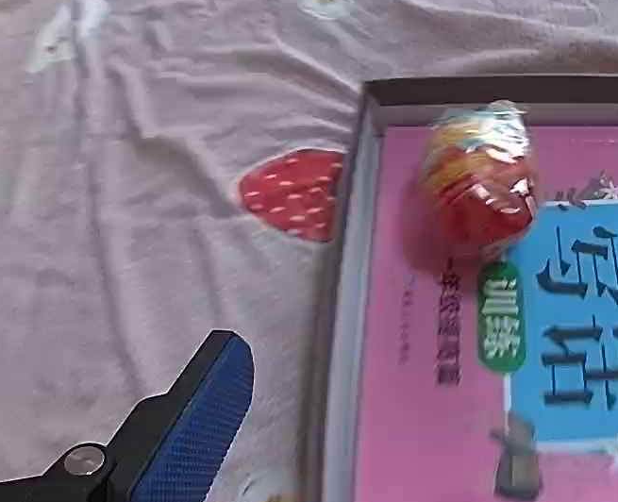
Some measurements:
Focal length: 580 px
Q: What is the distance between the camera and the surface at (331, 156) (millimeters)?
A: around 299 mm
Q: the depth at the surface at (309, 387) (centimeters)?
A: around 24.0 cm
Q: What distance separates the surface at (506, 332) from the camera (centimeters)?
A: around 22.9 cm
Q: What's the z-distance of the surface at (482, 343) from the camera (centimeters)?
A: around 22.9 cm
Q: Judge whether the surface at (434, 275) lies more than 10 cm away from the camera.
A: yes
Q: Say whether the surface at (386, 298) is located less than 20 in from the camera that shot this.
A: yes
